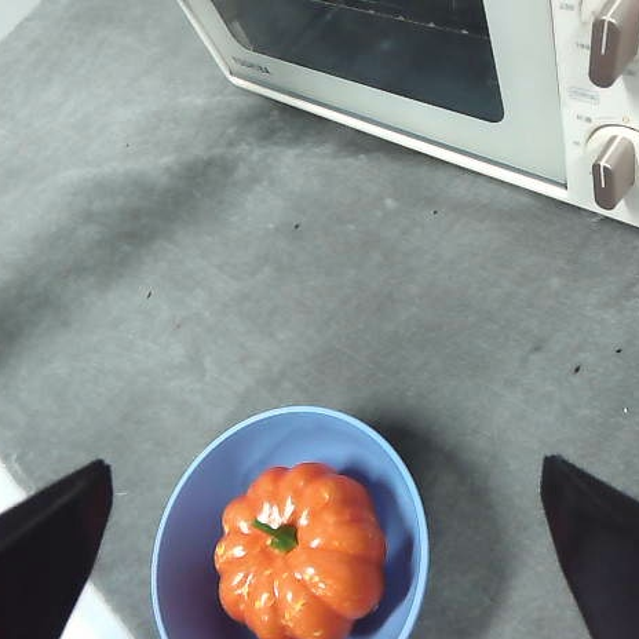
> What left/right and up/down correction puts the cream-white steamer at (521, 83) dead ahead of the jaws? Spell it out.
right: nine centimetres, then up: seven centimetres
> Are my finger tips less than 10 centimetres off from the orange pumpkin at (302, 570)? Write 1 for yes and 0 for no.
0
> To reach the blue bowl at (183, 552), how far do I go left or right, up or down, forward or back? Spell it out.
left: seven centimetres, then down: fourteen centimetres, then forward: fourteen centimetres
